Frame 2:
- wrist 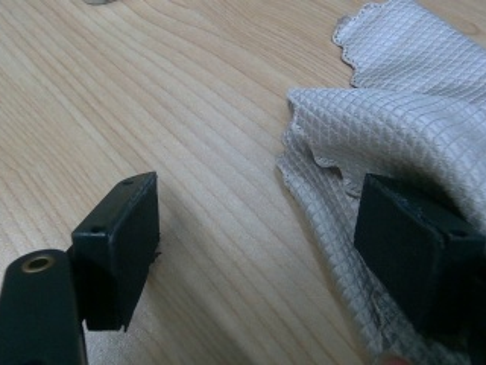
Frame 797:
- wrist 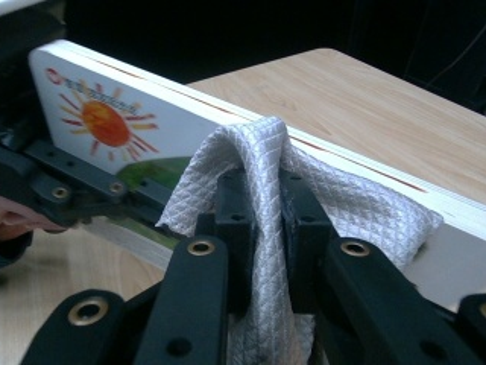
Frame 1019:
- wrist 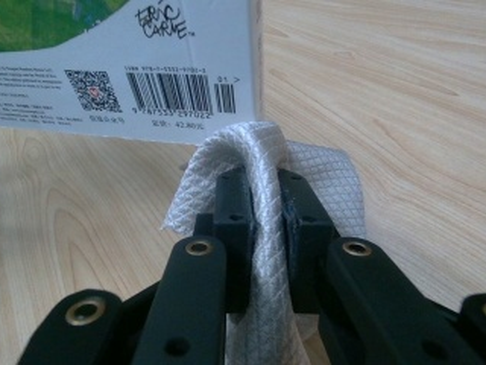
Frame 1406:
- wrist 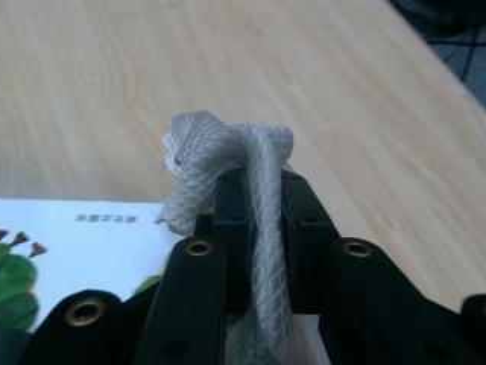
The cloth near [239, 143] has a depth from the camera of 10.0 centimetres.
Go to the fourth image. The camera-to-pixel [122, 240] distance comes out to 13.7 centimetres.
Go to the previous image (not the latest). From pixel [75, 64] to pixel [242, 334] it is 12.0 centimetres.
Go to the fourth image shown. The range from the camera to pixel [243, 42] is 37.3 centimetres.
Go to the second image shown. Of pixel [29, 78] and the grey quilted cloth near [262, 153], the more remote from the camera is pixel [29, 78].
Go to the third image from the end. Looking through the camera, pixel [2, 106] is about 13.2 centimetres away.
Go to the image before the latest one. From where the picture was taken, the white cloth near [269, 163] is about 9.5 centimetres away.
